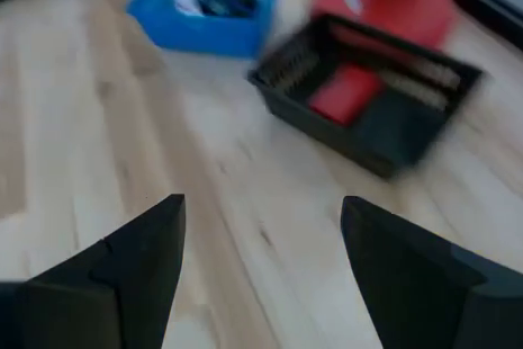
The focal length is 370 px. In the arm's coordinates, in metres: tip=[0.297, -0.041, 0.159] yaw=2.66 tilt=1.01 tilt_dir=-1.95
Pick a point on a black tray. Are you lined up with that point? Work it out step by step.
Black tray: pixel (303, 57)
Going straight down, the gripper lands at: (286, 327)
Gap right in the picture ~ 0.037 m
Gap up in the picture ~ 0.231 m
Picture right, in the arm's axes = (cos(yaw), sin(yaw)) = (cos(2.66), sin(2.66)) = (-0.886, 0.463)
Picture up, in the arm's axes = (-sin(yaw), cos(yaw)) = (-0.463, -0.886)
Move = gap right * picture right + gap up * picture up = 0.037 * (-0.886, 0.463) + 0.231 * (-0.463, -0.886) = (-0.140, -0.188) m
New position = tip + move = (0.297, -0.041) + (-0.140, -0.188) = (0.157, -0.229) m
Distance to move = sqrt((-0.140)**2 + (-0.188)**2) = 0.234 m
Lined up (within 0.02 m)? 0.234 >= 0.02, so no
